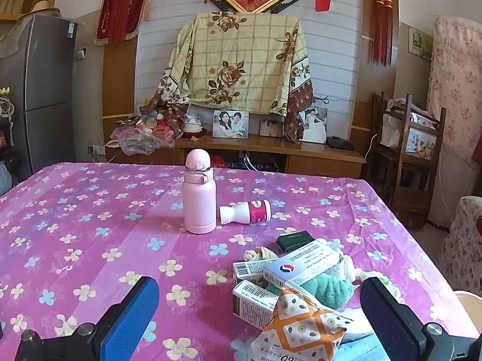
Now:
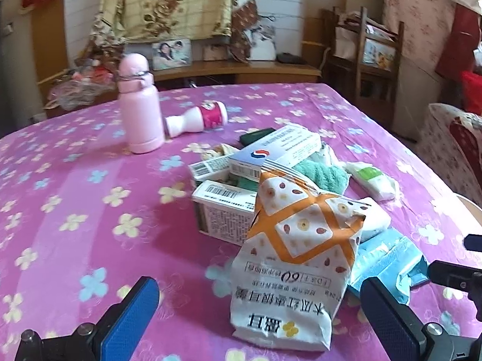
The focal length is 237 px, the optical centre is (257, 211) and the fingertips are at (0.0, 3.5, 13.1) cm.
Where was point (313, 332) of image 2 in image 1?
out of view
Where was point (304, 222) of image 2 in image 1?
[302, 328]
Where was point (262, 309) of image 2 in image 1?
out of view
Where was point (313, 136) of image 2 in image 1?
[332, 254]
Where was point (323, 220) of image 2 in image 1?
[316, 327]
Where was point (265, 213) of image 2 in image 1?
[278, 318]
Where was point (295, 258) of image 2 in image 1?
[292, 348]
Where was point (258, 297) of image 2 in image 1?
out of view
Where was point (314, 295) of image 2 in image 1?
out of view
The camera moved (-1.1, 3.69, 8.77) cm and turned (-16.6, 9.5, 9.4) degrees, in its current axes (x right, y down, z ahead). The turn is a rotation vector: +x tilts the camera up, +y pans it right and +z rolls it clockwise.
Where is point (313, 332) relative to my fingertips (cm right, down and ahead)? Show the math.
Same point in image 1: out of view, so can't triangulate
Depth ≈ 15.3 cm
Right of the camera ≈ 4.1 cm
Down from the camera ≈ 8.8 cm
From the fingertips = (right, down, depth) − fingertips = (4.1, 8.8, 15.3) − (0.0, 3.5, 13.1) = (4.1, 5.3, 2.2) cm
Between the fingers? no
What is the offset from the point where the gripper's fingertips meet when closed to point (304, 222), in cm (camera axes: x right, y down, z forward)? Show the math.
Same point in image 1: (302, 328)
Lens distortion: too large to triangulate
Depth ≈ 15.5 cm
Right of the camera = (x − centre x) × depth / focal length = (304 − 257) × 15.5 / 237 = 3.1 cm
Down from the camera = (y − centre y) × depth / focal length = (222 − 211) × 15.5 / 237 = 0.7 cm
From the fingertips = (right, down, depth) − fingertips = (3.1, 0.7, 15.5) − (0.0, 3.5, 13.1) = (3.1, -2.8, 2.4) cm
Between the fingers? no
